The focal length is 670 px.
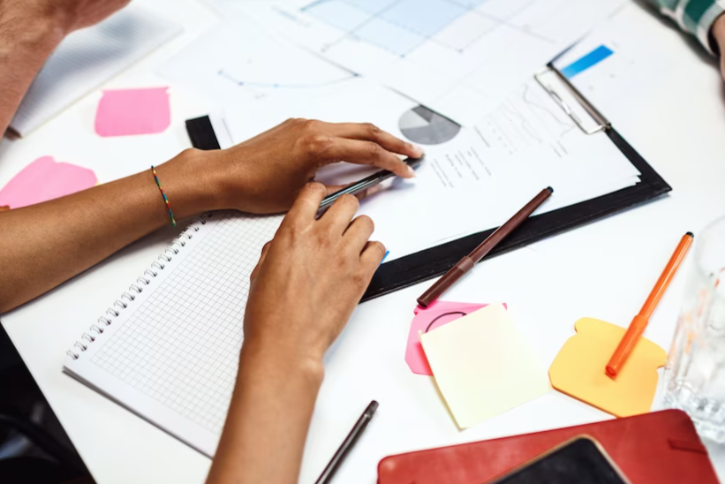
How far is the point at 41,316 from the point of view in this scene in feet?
2.54

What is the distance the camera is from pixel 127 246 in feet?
2.77

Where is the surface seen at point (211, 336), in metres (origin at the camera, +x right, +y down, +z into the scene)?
(-0.16, 0.10, 0.72)

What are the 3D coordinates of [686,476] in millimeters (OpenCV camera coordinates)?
(289, 209, 596)

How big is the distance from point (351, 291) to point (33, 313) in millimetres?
379

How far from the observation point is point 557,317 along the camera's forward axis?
737 millimetres

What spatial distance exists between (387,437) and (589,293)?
0.29m

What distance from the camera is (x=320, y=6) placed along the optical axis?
115 centimetres

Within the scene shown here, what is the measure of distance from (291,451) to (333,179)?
1.23 feet

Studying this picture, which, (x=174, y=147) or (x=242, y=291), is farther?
(x=174, y=147)

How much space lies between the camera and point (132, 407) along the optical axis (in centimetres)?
68

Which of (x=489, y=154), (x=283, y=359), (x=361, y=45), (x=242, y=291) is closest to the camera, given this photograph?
(x=283, y=359)

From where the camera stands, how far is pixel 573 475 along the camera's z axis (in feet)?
1.81

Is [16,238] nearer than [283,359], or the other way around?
[283,359]

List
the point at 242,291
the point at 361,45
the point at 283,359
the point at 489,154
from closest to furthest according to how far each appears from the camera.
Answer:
the point at 283,359 < the point at 242,291 < the point at 489,154 < the point at 361,45

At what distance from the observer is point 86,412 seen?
69 cm

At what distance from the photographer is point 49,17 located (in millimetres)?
1013

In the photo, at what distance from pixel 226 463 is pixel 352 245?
0.89ft

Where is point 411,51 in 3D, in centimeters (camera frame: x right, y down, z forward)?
(8, -30, 106)

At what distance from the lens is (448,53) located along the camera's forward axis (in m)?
1.05

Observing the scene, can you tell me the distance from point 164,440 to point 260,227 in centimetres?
28

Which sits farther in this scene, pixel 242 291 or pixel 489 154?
pixel 489 154

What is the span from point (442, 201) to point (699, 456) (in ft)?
1.31
